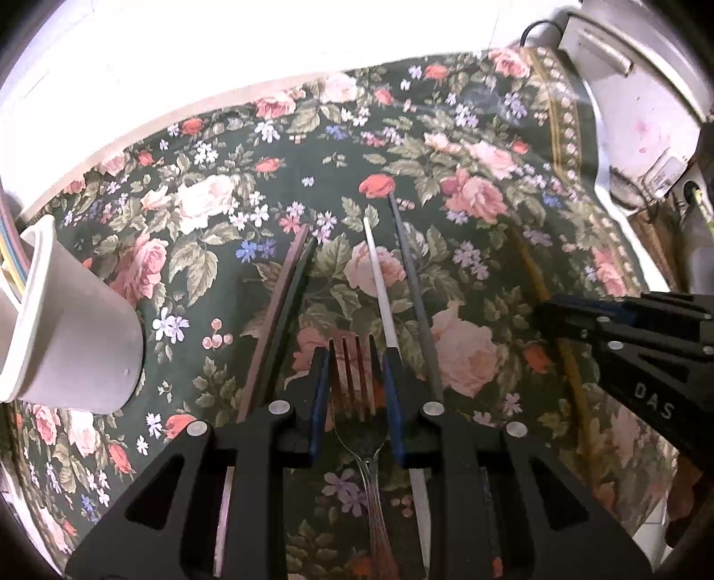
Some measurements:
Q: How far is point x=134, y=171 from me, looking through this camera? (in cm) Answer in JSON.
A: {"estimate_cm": 19.8}
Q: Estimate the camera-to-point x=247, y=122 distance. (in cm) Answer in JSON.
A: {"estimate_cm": 21.8}
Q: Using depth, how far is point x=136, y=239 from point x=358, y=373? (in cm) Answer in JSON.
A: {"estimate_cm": 19.4}
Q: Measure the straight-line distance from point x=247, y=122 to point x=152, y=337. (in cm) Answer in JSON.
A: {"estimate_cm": 21.1}
